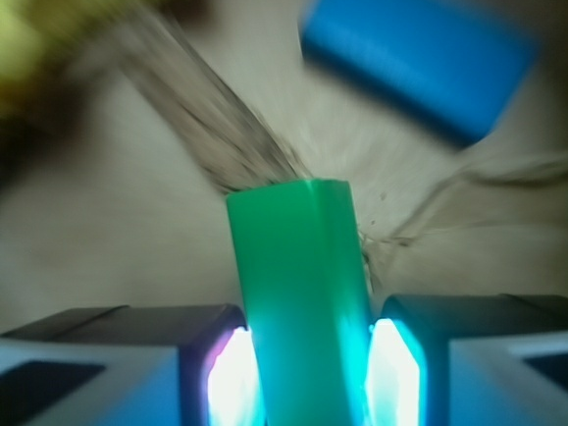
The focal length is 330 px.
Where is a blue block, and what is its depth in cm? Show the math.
Location: (417, 50)
Edge pixels: (384, 99), (442, 0)
Apparent size = sqrt((442 - 384)**2 + (99 - 0)**2) = 115 px
Physical size ~ 3.1 cm
Depth = focal length * physical size / apparent size = 330 * 3.1 / 115 = 8.9 cm
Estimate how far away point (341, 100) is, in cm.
10.1
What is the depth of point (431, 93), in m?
0.088
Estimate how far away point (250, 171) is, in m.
0.094
